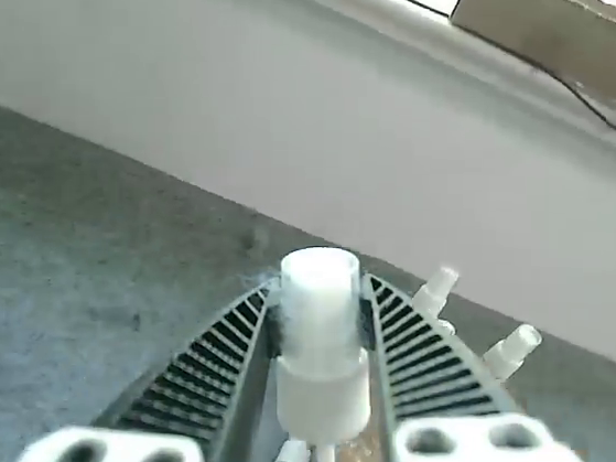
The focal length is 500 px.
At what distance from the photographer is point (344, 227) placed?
1.840 ft

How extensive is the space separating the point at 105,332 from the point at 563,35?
0.429m

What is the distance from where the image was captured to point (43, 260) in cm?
42.0

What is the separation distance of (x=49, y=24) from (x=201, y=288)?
0.949ft

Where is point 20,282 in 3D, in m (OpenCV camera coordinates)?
(-0.228, 0.041, 0.396)

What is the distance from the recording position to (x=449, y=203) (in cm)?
53.1

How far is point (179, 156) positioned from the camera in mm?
531

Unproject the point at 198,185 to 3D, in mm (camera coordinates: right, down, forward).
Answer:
(-121, -50, 549)

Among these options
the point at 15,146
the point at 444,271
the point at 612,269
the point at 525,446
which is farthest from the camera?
the point at 612,269

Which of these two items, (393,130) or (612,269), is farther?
(612,269)

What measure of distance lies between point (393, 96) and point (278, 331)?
1.269ft

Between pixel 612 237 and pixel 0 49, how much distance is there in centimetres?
65.5

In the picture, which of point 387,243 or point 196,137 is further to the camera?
point 387,243

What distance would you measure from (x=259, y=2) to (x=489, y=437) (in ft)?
1.426

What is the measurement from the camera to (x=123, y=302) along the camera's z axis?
1.374 feet

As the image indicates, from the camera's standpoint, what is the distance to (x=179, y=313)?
1.413 ft

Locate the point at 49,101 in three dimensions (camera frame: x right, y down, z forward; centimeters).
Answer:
(-26.9, -13.4, 51.5)

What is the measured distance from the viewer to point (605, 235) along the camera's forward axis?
53.1 centimetres

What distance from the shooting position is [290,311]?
4.92 inches

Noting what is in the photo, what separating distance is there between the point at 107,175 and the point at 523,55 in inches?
16.38

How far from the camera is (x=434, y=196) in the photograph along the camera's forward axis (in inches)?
20.79

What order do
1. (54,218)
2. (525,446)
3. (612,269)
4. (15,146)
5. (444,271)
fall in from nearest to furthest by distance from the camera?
(525,446) → (444,271) → (54,218) → (15,146) → (612,269)

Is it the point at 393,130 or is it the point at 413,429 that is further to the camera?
the point at 393,130
